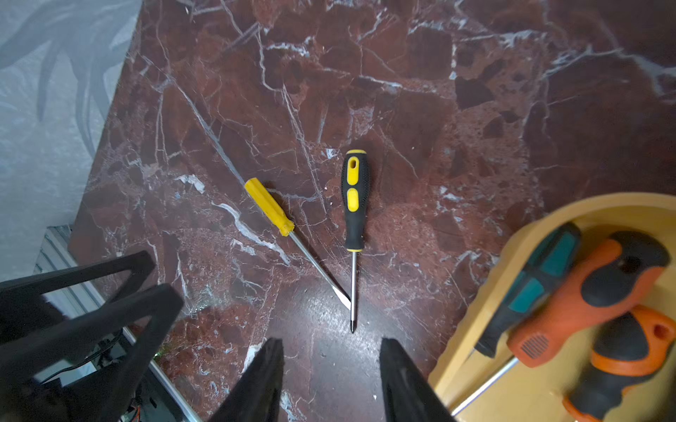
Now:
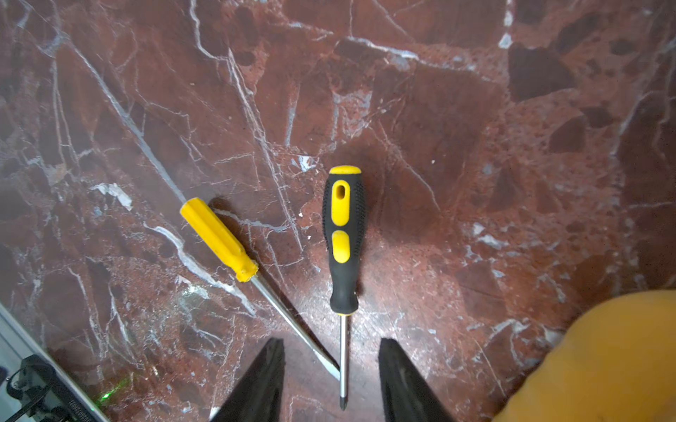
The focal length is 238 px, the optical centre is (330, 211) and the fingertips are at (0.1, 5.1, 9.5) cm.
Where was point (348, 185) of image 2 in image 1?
[358, 159]
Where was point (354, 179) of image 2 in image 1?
[362, 156]
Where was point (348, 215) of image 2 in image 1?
[357, 178]
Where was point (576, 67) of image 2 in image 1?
[494, 89]
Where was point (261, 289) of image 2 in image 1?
[295, 241]
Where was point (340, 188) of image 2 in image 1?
[352, 161]
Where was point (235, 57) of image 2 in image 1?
[287, 89]
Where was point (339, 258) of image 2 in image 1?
[351, 208]
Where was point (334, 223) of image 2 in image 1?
[348, 183]
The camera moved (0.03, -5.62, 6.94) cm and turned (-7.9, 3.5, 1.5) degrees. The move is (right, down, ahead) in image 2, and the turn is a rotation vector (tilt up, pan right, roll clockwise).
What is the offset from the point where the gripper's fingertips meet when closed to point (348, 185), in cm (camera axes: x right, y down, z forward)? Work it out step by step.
In image 1: (358, 159)
Lens distortion: small
With the camera's turn undone = (358, 159) rotated by (7.9, -3.5, -1.5) degrees = (342, 123)
Disparity in y = 123 - 185 = -62 px
Pixels from centre = 123 - 211 = -88 px
Depth = (focal length * move down - pixels from centre * move ahead) / disparity = (238 * (-5.62) - (-88) * 6.94) / (-62) = (-1337.56 - (-610.72)) / (-62) = -726.84 / (-62) = 11.7 cm
Right of the camera = (x - centre x) * depth / focal length = (348 - 330) * 11.7 / 238 = 0.9 cm
Down from the camera = (y - centre y) * depth / focal length = (185 - 211) * 11.7 / 238 = -1.3 cm
From the fingertips = (right, down, depth) - fingertips = (0.9, -1.3, 11.7) - (0.1, 5.1, 9.5) = (0.8, -6.4, 2.2) cm
Between the fingers? no
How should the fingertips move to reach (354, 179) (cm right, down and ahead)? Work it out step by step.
In image 1: (362, 156)
Lens distortion: small
With the camera's turn undone = (362, 156) rotated by (7.9, -3.5, -1.5) degrees = (346, 120)
Disparity in y = 120 - 179 = -59 px
Pixels from centre = 120 - 211 = -91 px
Depth = (focal length * move down - pixels from centre * move ahead) / disparity = (238 * (-5.62) - (-91) * 6.94) / (-59) = (-1337.56 - (-631.54)) / (-59) = -706.02 / (-59) = 12.0 cm
Right of the camera = (x - centre x) * depth / focal length = (354 - 330) * 12.0 / 238 = 1.2 cm
Down from the camera = (y - centre y) * depth / focal length = (179 - 211) * 12.0 / 238 = -1.6 cm
From the fingertips = (right, down, depth) - fingertips = (1.2, -1.6, 12.0) - (0.1, 5.1, 9.5) = (1.1, -6.7, 2.5) cm
Between the fingers? no
